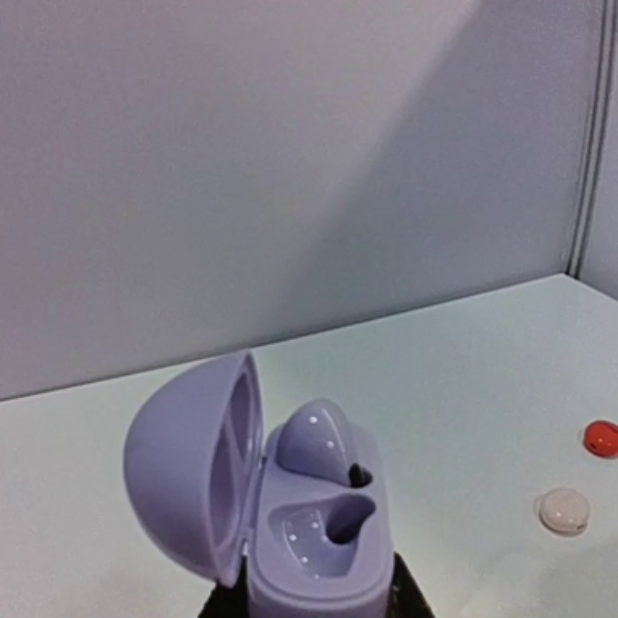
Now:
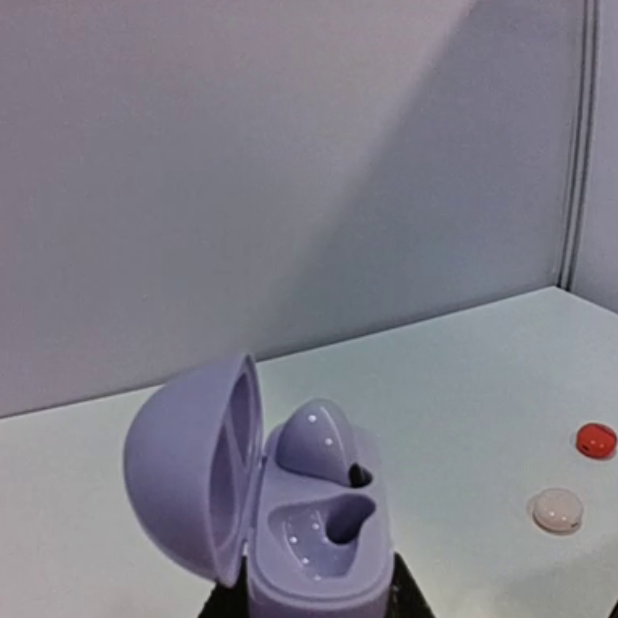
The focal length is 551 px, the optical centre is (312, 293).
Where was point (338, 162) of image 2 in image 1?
[349, 144]
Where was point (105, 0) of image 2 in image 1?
out of view
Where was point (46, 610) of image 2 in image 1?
[45, 604]
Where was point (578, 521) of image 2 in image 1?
[584, 523]
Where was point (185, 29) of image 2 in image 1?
[193, 5]
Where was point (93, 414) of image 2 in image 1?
[93, 399]
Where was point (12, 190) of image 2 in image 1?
[12, 169]
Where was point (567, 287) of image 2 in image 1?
[575, 274]
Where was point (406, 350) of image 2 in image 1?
[413, 336]
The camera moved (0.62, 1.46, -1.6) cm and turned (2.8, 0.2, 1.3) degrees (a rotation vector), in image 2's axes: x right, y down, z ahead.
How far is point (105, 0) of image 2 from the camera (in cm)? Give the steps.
Same point in image 1: out of view, so can't triangulate
Depth ≈ 49.9 cm
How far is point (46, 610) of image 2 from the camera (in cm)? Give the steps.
Same point in image 1: (45, 604)
Lens distortion: too large to triangulate
Depth ≈ 36.3 cm
